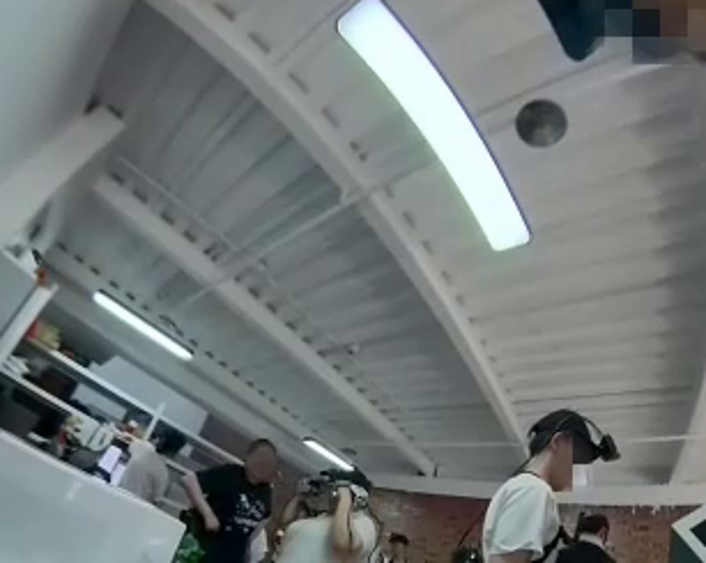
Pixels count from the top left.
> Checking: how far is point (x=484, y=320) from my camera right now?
approximately 2699 mm
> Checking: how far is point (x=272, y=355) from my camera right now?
approximately 3703 mm
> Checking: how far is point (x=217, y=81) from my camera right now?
approximately 1805 mm
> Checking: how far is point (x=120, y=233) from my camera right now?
approximately 2759 mm
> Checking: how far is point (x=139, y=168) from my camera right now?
approximately 2277 mm
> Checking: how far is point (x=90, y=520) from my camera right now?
approximately 380 mm
